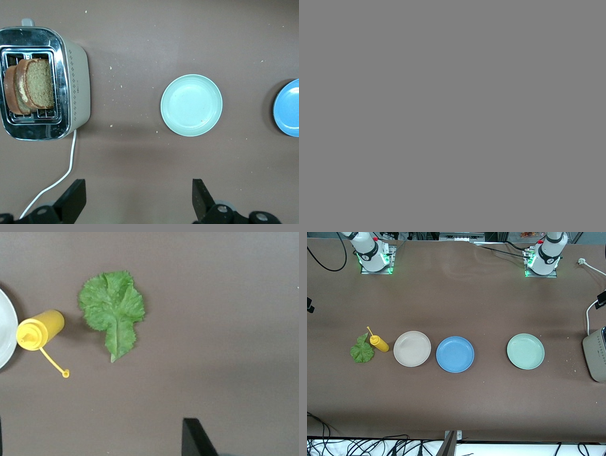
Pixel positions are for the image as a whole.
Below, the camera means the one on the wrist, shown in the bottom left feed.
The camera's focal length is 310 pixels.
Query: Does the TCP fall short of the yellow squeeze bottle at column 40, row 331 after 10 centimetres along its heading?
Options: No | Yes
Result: Yes
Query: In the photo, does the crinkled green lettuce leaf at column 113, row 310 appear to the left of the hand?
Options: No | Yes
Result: No
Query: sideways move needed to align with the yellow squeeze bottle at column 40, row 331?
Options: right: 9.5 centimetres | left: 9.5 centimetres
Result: left: 9.5 centimetres
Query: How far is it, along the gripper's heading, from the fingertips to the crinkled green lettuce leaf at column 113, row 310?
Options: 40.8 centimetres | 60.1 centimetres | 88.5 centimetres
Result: 40.8 centimetres
